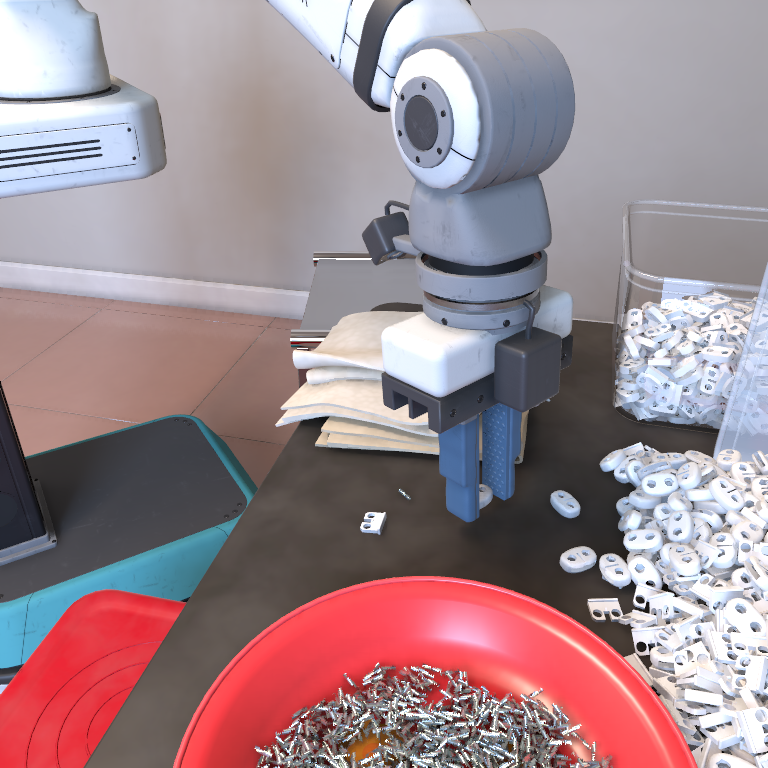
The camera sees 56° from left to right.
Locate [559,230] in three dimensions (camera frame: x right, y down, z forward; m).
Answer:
(0.498, -0.436, 2.046)

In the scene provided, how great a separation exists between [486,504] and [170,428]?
3.333ft

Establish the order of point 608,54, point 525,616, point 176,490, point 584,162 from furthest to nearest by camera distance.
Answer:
point 584,162
point 608,54
point 176,490
point 525,616

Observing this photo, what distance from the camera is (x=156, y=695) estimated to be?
1.179ft

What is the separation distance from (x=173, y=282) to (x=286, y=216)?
1.614ft

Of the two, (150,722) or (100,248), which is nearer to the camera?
(150,722)

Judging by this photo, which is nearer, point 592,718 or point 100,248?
point 592,718

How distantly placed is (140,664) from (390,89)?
612 mm

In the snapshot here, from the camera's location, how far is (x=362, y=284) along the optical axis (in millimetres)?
1352

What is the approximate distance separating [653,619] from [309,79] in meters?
1.922

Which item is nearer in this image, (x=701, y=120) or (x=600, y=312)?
(x=701, y=120)

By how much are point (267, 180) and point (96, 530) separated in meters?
1.363

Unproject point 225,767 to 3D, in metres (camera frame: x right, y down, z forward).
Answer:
(-0.067, 0.163, 0.307)

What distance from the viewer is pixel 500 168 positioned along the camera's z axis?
0.332 meters

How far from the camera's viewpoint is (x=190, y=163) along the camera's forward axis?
2219mm

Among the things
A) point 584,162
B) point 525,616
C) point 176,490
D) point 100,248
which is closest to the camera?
point 525,616

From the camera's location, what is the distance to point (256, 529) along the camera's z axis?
46.3cm

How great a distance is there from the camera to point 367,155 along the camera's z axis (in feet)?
6.799

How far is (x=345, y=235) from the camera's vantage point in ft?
7.260

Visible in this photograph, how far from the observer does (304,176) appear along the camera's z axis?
2.150 meters

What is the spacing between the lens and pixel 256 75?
2.036 m

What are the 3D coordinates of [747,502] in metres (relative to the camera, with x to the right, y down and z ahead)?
(0.224, 0.073, 0.444)

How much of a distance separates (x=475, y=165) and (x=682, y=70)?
174.2 centimetres
